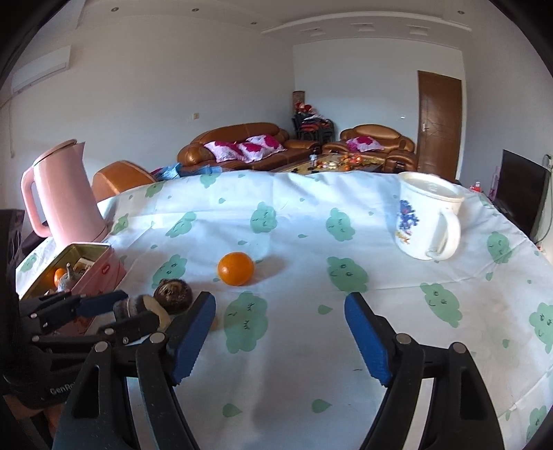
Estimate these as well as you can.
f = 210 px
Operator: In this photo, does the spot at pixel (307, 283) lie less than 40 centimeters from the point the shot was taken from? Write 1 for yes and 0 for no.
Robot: 1
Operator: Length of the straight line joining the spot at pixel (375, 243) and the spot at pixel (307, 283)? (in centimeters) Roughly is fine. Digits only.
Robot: 13
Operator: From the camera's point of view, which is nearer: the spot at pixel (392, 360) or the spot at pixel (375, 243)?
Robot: spot at pixel (392, 360)
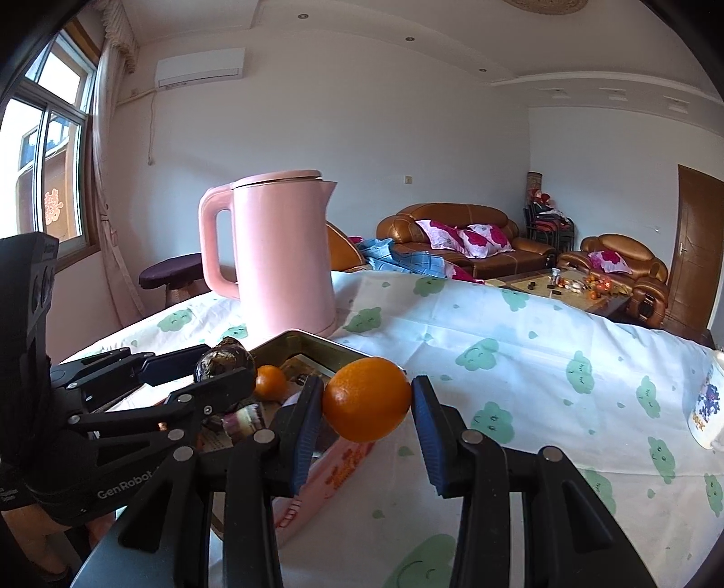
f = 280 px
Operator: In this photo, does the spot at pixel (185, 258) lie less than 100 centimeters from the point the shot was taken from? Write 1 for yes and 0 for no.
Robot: 0
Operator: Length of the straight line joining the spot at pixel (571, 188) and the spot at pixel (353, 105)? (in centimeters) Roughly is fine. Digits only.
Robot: 333
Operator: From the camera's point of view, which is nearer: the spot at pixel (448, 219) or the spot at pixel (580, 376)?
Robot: spot at pixel (580, 376)
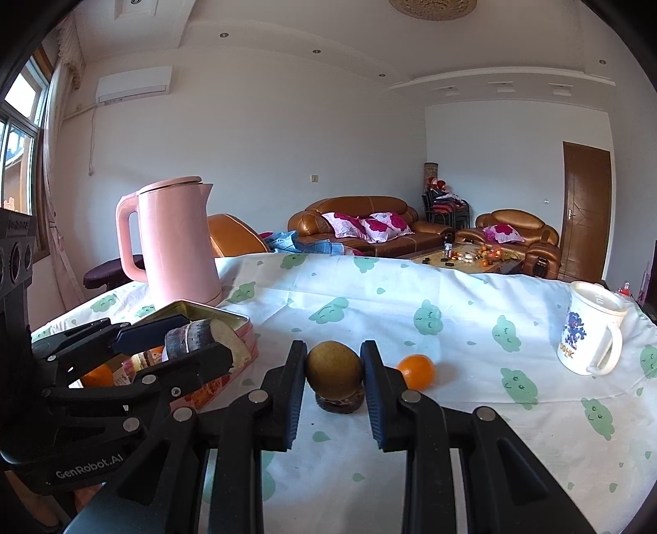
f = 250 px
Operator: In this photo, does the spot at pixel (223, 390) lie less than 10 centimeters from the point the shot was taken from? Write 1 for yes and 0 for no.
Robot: 0
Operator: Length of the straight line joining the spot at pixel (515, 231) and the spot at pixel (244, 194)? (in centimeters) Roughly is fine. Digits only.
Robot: 337
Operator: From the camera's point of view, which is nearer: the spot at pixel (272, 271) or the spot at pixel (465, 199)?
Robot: spot at pixel (272, 271)
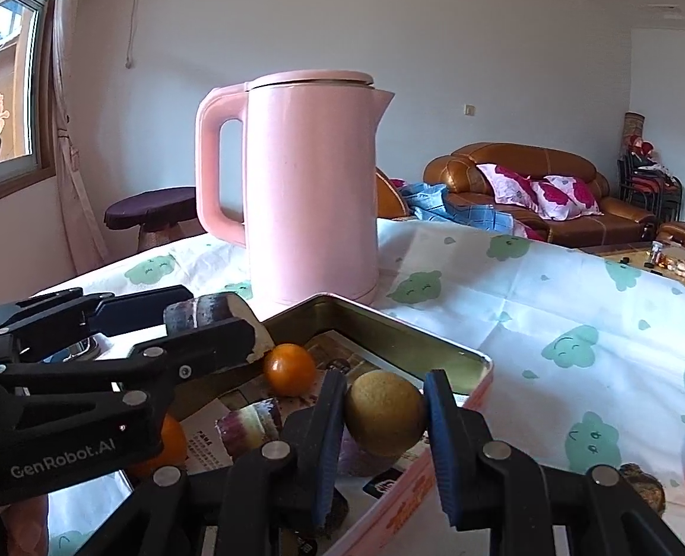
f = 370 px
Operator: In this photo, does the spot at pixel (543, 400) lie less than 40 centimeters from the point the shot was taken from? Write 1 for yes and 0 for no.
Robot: 1
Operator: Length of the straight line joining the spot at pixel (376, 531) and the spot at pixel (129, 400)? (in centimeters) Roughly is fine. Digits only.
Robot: 11
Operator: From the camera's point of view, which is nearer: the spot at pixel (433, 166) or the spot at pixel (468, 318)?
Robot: spot at pixel (468, 318)
